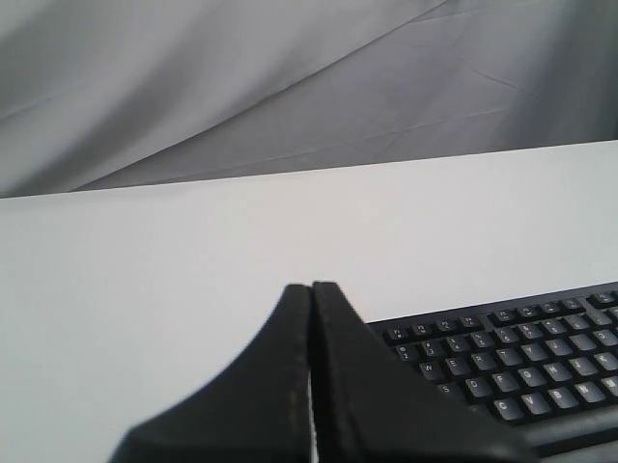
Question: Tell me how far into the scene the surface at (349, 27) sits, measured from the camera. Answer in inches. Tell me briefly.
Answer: The estimated depth of the surface at (349, 27) from the camera is 35 inches.

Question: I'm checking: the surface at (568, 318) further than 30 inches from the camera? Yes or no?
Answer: no

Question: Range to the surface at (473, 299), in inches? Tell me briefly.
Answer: The estimated depth of the surface at (473, 299) from the camera is 16 inches.

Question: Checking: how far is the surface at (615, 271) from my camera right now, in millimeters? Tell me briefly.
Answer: In camera coordinates, the surface at (615, 271) has a depth of 446 millimeters.

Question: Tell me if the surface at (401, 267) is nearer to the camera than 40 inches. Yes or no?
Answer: yes

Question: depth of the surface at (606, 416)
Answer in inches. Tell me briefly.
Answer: Along the camera's viewing axis, the surface at (606, 416) is 12 inches out.

